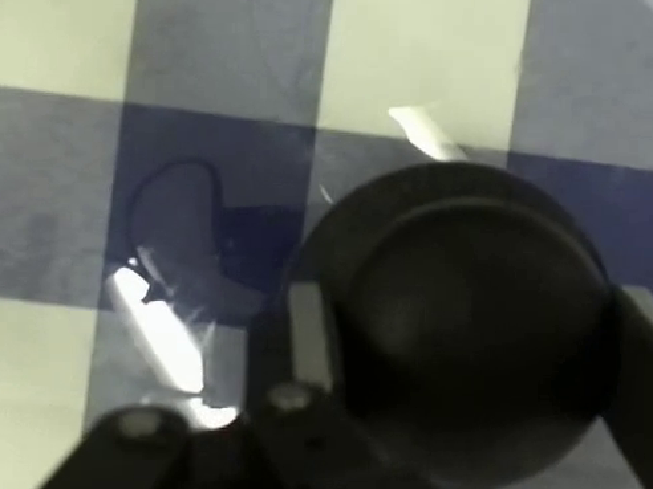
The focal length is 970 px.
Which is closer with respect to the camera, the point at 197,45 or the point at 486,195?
the point at 486,195

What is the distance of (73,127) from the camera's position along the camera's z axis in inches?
7.88

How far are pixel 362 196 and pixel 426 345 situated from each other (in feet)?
0.103

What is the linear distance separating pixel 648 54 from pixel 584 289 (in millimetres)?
73

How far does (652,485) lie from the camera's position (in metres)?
0.147

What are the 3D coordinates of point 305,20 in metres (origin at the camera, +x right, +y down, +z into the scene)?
(-0.004, -0.047, 0.202)

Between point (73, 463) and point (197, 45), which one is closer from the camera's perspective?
point (73, 463)

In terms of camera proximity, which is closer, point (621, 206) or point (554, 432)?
point (554, 432)

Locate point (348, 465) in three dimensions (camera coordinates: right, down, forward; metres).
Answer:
(0.002, 0.024, 0.107)

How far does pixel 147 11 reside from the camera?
200mm

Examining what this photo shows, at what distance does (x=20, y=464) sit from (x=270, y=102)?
0.303 ft

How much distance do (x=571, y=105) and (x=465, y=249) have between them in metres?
0.067

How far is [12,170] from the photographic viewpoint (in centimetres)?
20.0

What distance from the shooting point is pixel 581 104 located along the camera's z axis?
0.677 ft

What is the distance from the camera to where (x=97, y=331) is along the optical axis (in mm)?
202

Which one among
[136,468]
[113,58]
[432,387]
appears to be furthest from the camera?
[113,58]

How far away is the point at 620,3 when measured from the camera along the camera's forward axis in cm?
20.6

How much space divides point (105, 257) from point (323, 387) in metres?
0.088

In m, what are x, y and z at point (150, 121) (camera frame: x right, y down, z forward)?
(-0.037, -0.026, 0.201)

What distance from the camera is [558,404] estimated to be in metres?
0.156

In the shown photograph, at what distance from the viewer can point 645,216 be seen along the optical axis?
0.209 metres

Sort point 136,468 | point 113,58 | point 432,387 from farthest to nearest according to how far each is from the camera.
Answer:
point 113,58 → point 432,387 → point 136,468

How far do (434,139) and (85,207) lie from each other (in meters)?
0.074
